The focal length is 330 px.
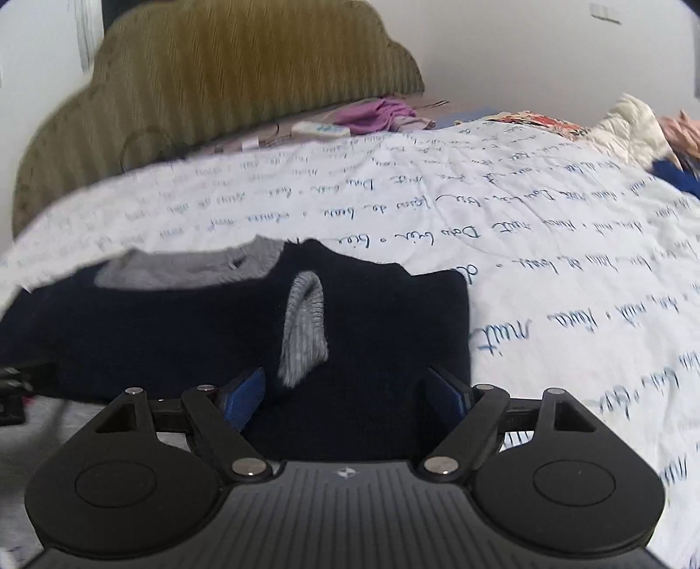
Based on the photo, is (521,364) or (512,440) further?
(521,364)

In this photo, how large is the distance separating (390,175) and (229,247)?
9.00 inches

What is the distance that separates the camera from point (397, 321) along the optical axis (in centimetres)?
18.7

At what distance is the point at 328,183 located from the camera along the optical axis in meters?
0.405

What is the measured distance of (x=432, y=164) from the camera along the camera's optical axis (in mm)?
435

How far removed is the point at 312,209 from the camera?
351 millimetres

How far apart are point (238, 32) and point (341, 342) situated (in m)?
1.186

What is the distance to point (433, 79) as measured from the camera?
5.501 ft

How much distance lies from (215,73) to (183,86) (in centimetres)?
12.3

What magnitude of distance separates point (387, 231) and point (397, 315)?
13.2 cm

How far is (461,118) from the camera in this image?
3.399 ft

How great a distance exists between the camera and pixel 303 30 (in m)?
1.000

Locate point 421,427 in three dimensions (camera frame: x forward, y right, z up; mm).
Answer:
(136, 34, -60)

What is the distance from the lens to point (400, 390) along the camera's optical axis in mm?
155

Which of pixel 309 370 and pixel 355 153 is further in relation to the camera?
pixel 355 153

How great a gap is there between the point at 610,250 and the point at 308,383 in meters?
0.313

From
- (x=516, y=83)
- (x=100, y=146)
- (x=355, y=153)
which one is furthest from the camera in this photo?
(x=516, y=83)

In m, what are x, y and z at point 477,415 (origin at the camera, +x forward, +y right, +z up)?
(0.076, 0.034, -0.032)

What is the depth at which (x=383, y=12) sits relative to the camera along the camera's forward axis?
127.7 cm

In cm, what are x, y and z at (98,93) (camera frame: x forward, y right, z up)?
(59.7, -70.9, 57.1)

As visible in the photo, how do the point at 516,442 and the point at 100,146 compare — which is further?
the point at 100,146

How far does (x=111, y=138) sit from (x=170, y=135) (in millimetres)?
200

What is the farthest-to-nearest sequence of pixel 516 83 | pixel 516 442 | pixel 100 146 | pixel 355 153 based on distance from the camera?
1. pixel 516 83
2. pixel 100 146
3. pixel 355 153
4. pixel 516 442
